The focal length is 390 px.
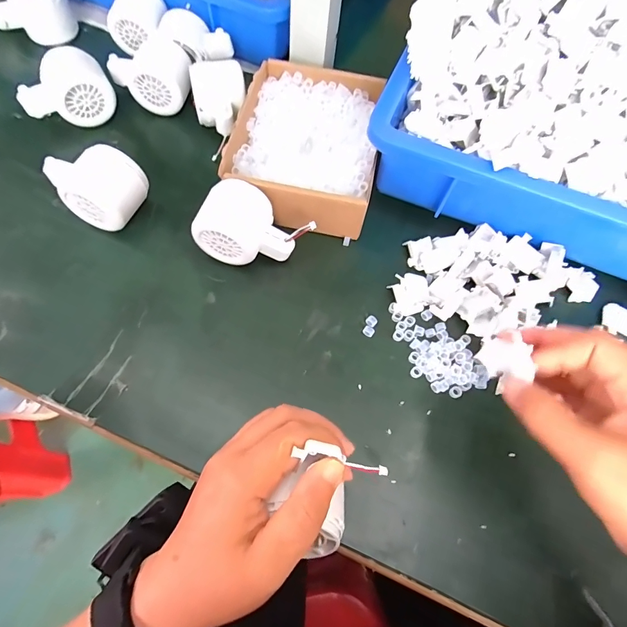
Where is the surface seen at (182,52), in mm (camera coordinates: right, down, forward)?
(-138, -275, 406)

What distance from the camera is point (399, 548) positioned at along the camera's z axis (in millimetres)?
268

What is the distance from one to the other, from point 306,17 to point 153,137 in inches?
8.04

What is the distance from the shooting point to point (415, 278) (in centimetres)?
34.9

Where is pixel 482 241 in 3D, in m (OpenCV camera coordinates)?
(0.155, -0.066, 0.353)

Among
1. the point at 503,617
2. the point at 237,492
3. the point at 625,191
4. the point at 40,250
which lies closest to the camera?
the point at 237,492

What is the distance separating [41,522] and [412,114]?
113.4cm

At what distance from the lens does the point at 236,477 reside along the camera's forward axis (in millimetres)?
205

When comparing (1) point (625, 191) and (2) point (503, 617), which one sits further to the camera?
(1) point (625, 191)

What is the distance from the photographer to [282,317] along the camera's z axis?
339mm

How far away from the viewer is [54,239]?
364mm

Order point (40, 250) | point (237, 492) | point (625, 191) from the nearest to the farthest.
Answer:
point (237, 492)
point (625, 191)
point (40, 250)

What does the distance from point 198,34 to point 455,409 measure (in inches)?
18.42

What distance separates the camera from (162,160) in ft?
1.431

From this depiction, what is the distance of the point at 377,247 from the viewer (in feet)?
1.224

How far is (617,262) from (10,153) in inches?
23.74

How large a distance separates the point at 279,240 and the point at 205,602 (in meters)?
0.255

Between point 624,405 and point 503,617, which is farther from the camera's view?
point 503,617

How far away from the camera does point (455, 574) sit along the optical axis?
0.860 feet

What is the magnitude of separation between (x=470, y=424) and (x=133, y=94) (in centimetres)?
46.5

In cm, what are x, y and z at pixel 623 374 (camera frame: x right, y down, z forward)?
(16.3, 3.2, 20.3)

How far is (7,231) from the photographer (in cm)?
36.6

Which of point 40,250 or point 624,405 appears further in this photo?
point 40,250
